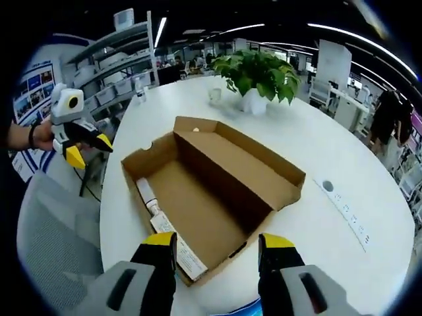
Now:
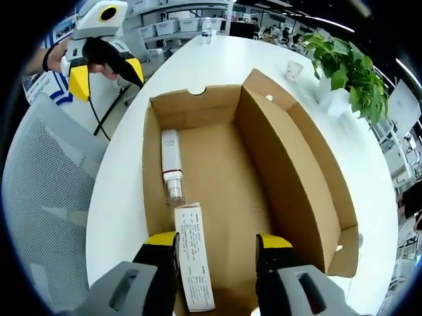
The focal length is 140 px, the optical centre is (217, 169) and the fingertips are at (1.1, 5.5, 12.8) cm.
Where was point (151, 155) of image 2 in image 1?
[136, 197]
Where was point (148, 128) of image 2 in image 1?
[129, 181]
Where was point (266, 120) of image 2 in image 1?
[196, 149]
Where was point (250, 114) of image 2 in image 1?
[185, 147]
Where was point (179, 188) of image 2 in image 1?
[159, 209]
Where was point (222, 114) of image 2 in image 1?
[169, 155]
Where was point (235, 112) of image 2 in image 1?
[177, 149]
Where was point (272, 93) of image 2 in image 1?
[197, 126]
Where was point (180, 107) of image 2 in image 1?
[141, 161]
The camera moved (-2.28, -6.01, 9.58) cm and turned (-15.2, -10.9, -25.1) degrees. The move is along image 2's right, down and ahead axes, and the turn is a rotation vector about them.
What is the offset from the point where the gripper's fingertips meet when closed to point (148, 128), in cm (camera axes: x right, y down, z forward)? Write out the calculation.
Same point in image 1: (129, 181)
Lens distortion: too large to triangulate
Depth ≈ 15.9 cm
Right of the camera ≈ -8.8 cm
Down from the camera ≈ -5.2 cm
Offset = (right, down, depth) - fingertips = (-8.8, -5.2, 15.9) - (1.1, 5.5, 12.8) = (-9.9, -10.7, 3.1) cm
If I closed now, would that point be between the fingertips? no
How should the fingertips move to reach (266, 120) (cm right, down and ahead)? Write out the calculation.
Same point in image 1: (196, 149)
Lens distortion: too large to triangulate
Depth ≈ 16.8 cm
Right of the camera ≈ 6.4 cm
Down from the camera ≈ -6.5 cm
Offset = (right, down, depth) - fingertips = (6.4, -6.5, 16.8) - (1.1, 5.5, 12.8) = (5.3, -12.0, 4.0) cm
If I closed now, would that point be between the fingertips? no
